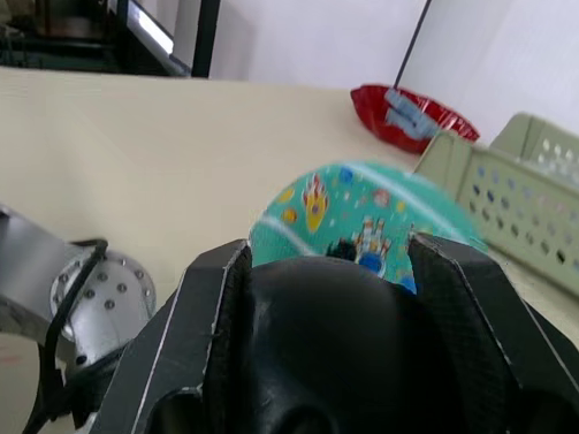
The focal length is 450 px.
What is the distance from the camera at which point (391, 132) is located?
74.5cm

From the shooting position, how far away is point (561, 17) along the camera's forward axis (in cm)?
77.2

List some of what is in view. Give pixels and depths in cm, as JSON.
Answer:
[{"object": "black T-handle", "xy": [321, 366], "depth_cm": 6.6}]

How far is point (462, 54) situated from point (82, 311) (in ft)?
3.009

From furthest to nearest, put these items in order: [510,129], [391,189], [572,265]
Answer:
1. [510,129]
2. [572,265]
3. [391,189]

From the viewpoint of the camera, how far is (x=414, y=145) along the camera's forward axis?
0.736m

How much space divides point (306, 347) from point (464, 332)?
0.078 feet

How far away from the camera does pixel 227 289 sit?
7.1cm

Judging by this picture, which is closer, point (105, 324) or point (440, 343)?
point (440, 343)

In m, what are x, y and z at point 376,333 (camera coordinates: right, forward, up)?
(0.014, 0.072, -0.019)

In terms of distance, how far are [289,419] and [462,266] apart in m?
0.035

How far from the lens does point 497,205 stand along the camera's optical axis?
1.734ft

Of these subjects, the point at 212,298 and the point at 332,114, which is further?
the point at 332,114

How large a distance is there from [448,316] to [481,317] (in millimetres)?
11

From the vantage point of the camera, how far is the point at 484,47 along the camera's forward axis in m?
0.892

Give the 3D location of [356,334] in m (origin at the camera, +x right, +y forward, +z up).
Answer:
(0.010, 0.071, -0.018)

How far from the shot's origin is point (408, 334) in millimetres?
74

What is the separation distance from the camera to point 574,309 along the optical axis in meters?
0.491
